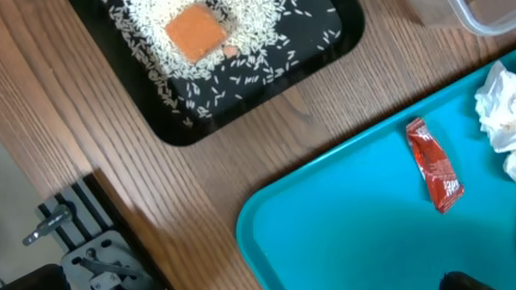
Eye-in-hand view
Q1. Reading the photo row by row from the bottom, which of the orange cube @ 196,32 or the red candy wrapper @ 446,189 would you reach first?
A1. The red candy wrapper.

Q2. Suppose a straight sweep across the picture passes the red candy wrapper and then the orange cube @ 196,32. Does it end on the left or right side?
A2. Left.

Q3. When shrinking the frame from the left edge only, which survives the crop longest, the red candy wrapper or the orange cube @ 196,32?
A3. The red candy wrapper.

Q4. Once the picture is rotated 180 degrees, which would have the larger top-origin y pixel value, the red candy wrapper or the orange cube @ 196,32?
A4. The orange cube.

